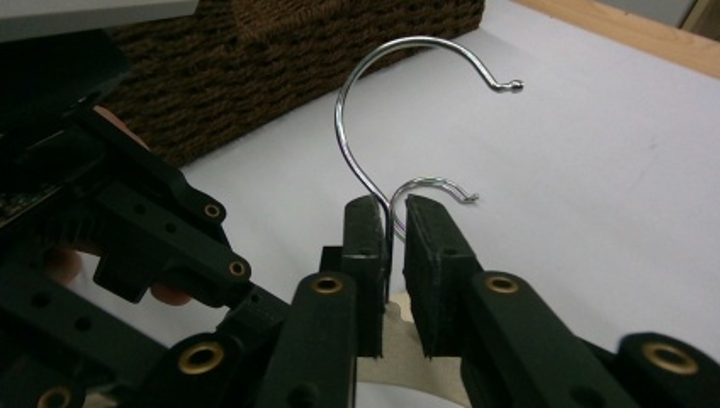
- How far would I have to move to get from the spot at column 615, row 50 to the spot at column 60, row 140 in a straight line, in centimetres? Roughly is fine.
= 38
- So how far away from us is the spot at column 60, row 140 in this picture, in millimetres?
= 105
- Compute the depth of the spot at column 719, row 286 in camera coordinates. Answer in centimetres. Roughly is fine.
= 18
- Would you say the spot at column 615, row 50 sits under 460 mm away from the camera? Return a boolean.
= true
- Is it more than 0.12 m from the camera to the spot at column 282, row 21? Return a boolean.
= true
